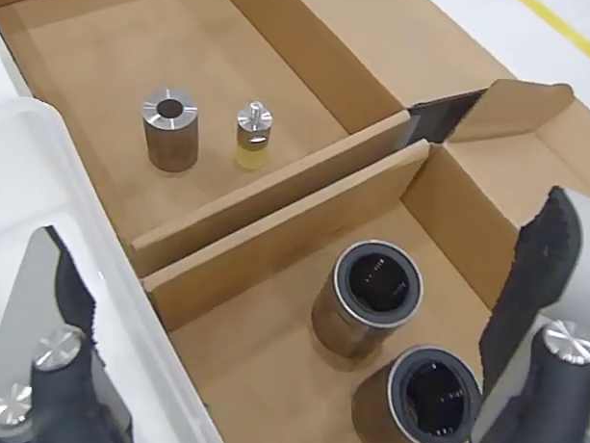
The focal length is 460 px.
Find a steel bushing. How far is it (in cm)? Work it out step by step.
Position in the image: (170, 128)
Edges: (168, 90), (173, 172)
Size in the image = sqrt((173 - 168)^2 + (172 - 90)^2) = 82 px
Physical size ≈ 6.0 cm
Depth = focal length * physical size / size in the image = 460 * 6.0 / 82 = 33.7 cm
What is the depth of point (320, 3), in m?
0.393
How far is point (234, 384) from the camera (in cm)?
28.4
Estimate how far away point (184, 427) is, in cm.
18.5
